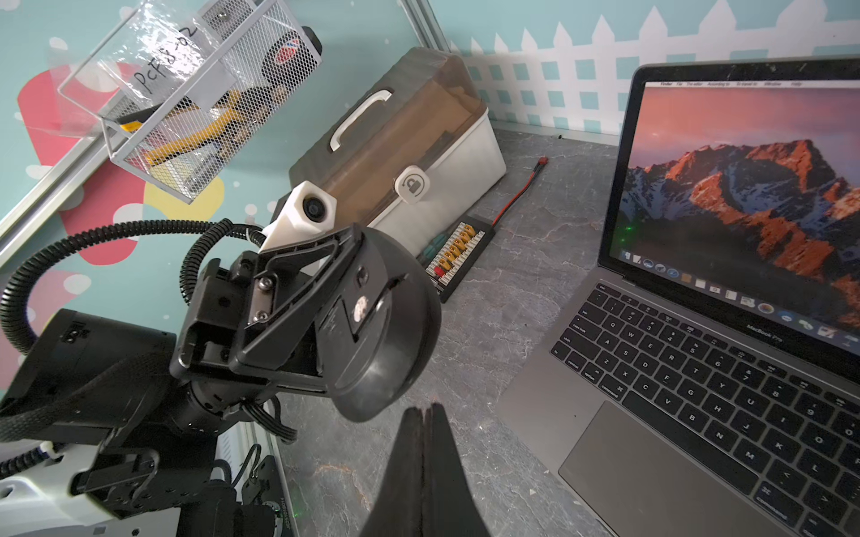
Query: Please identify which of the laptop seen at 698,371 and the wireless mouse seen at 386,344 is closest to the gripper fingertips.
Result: The wireless mouse is the closer one.
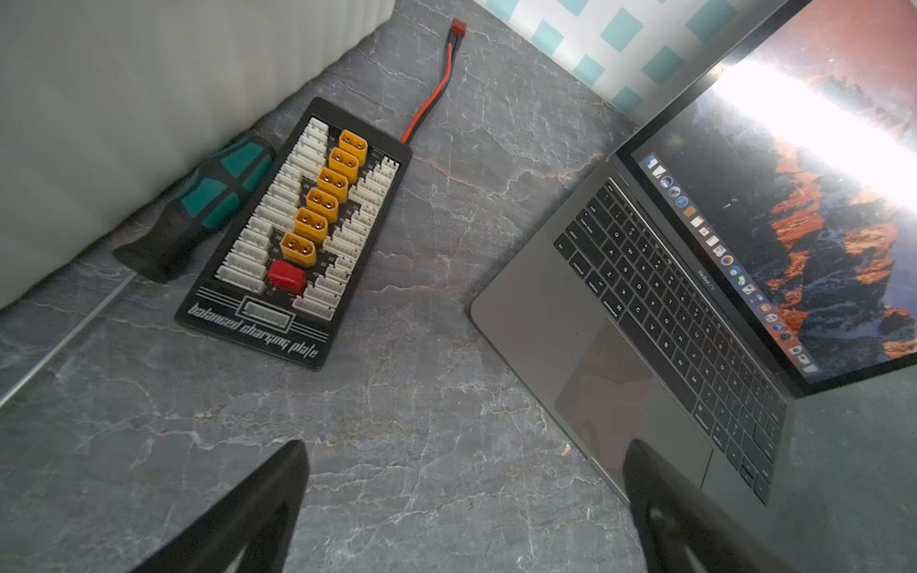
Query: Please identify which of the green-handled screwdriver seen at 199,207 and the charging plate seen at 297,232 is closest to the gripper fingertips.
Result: The charging plate is the closer one.
